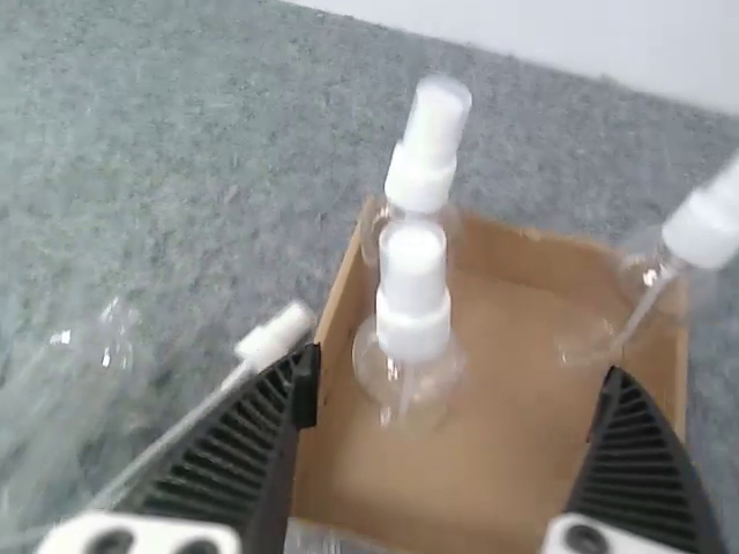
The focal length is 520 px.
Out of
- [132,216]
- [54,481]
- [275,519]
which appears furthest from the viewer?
[132,216]

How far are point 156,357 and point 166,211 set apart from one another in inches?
5.11

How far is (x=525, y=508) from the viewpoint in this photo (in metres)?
0.29

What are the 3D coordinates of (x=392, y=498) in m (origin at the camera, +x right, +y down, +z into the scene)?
(0.007, 0.125, 0.297)

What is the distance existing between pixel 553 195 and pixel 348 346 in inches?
8.53

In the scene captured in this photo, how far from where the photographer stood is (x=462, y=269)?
14.76 inches

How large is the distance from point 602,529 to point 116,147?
46.7cm

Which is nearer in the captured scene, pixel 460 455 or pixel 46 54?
pixel 460 455

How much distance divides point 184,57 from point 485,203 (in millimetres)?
316

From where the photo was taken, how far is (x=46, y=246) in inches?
14.93

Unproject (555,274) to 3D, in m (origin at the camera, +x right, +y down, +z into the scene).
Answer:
(0.119, -0.003, 0.351)

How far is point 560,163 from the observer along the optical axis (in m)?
0.45

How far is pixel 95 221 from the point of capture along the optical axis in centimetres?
39.5

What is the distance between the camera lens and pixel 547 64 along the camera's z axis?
48.3cm

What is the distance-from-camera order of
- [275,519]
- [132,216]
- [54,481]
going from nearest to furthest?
[275,519] → [54,481] → [132,216]

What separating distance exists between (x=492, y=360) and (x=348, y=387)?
0.10 metres

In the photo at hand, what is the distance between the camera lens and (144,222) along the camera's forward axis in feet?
1.31

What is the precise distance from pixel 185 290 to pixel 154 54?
270mm

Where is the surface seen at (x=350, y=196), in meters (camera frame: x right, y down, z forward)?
(-0.024, -0.066, 0.417)

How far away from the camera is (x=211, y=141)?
17.61 inches

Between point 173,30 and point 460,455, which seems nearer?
point 460,455

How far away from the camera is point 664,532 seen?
0.256 feet

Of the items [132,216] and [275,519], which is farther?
[132,216]
